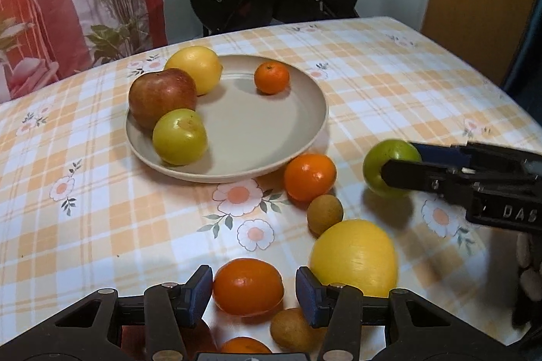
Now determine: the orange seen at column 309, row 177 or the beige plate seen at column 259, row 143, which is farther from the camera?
That would be the beige plate.
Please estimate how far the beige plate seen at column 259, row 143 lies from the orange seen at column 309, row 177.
Estimated: 0.075m.
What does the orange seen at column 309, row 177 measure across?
Around 0.043m, I'd say.
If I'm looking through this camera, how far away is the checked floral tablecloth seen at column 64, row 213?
About 0.228m.
